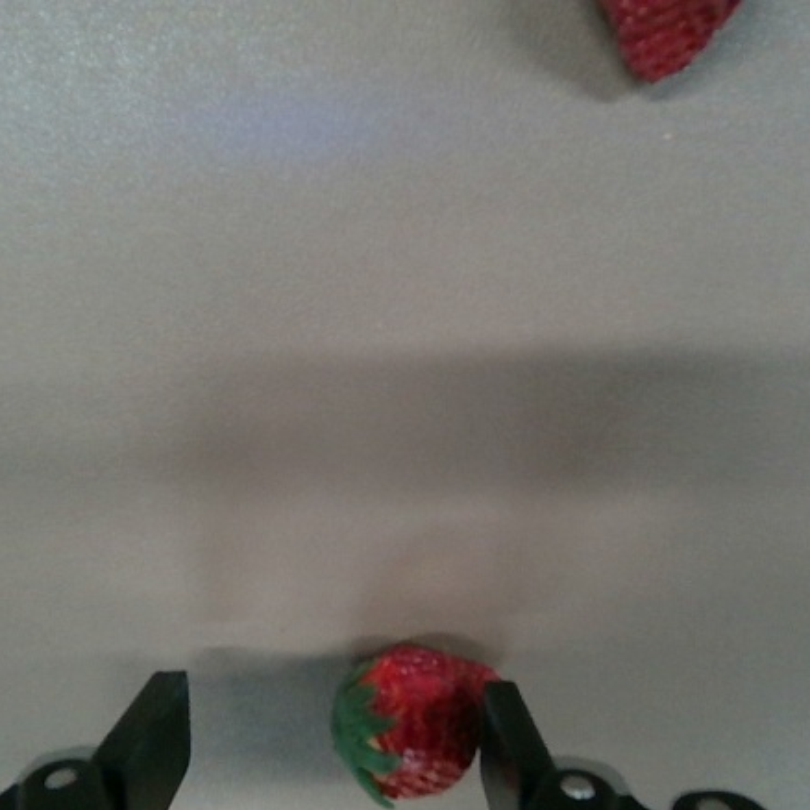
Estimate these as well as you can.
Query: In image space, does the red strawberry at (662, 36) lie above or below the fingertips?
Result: above
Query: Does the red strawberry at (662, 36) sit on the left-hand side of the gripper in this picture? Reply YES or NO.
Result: NO
